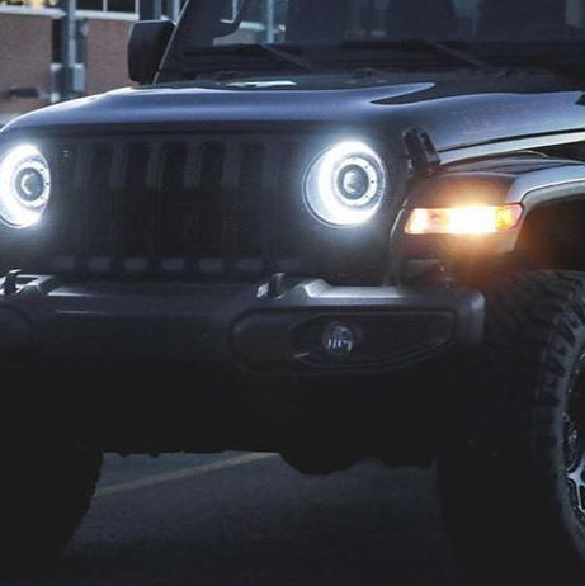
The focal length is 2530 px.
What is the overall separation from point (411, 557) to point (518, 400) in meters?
1.44

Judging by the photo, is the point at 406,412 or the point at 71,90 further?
the point at 71,90

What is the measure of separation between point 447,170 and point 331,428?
2.72 ft

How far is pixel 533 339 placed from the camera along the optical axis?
732 centimetres

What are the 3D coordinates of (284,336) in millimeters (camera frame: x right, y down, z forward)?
(-21, 123, 7114)

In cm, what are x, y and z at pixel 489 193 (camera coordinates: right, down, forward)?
(56, -29, 724)

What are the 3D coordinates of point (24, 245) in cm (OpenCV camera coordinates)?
(-82, -15, 776)

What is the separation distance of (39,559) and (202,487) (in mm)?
1924

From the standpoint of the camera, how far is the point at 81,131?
7.69 meters

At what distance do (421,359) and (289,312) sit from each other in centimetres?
39

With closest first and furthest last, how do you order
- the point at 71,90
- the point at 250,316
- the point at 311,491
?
the point at 250,316, the point at 311,491, the point at 71,90

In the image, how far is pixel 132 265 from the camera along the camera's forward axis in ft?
24.8

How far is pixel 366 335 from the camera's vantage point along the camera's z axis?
7142 mm

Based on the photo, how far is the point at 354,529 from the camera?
9178mm

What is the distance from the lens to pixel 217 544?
8.79 metres

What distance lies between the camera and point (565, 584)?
7540 millimetres

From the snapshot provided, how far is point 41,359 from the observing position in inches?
294

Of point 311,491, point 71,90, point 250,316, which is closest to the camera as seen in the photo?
point 250,316

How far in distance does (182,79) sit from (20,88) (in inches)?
2593

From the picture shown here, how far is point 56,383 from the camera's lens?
7600 mm

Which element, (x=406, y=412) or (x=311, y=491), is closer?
(x=406, y=412)

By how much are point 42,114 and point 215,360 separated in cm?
119
